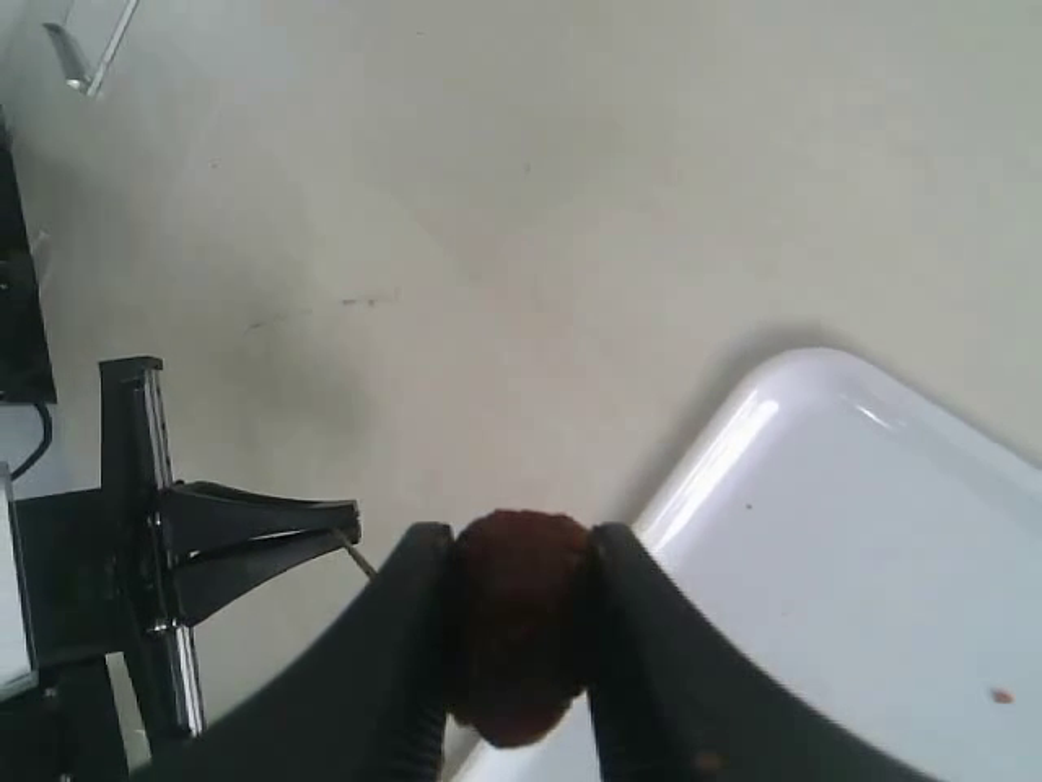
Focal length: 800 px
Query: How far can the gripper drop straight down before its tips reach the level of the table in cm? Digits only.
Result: 16.6
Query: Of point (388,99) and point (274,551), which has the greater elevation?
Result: point (274,551)
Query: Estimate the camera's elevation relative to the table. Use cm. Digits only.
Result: 25.6
